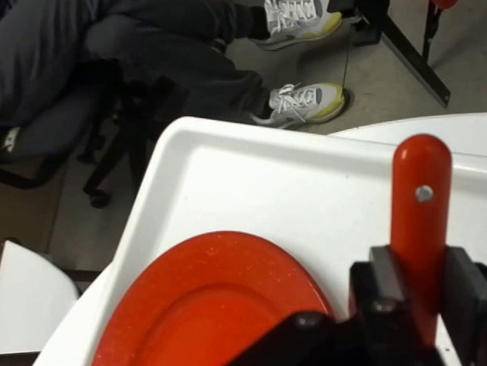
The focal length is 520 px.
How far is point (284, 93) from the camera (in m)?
1.344
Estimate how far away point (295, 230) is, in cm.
37.3
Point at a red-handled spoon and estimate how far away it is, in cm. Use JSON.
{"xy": [421, 214], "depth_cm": 15.1}
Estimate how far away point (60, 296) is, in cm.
109.1
